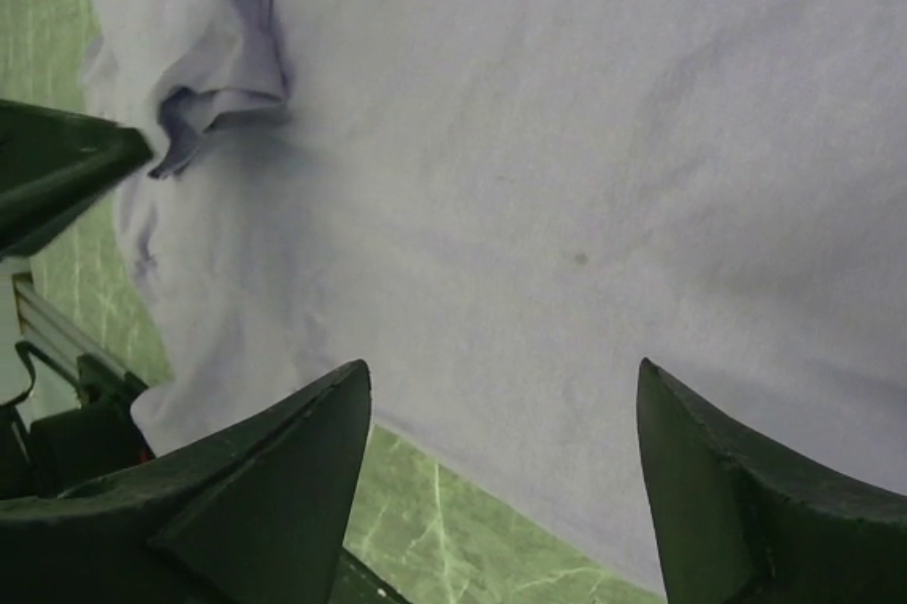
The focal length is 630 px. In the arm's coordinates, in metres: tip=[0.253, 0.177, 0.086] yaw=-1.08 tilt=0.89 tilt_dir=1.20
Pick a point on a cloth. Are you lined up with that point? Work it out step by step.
Cloth: at (579, 147)
Where the gripper would land if lowered vertically: (652, 313)
Offset right in the image ≈ -0.029 m
Offset up in the image ≈ 0.053 m
Image right, in the arm's axes = (cos(yaw), sin(yaw)) = (cos(-1.08), sin(-1.08)) = (0.471, -0.882)
Image up, in the arm's axes = (-sin(yaw), cos(yaw)) = (0.882, 0.471)
Move = offset right × image right + offset up × image up = -0.029 × (0.471, -0.882) + 0.053 × (0.882, 0.471) = (0.033, 0.051) m
Goal = tip + move = (0.253, 0.177) + (0.033, 0.051) = (0.286, 0.228) m
Length of the move = √(0.033² + 0.051²) = 0.061 m
Lined up (within 0.02 m)? 0.061 ≥ 0.02, so no
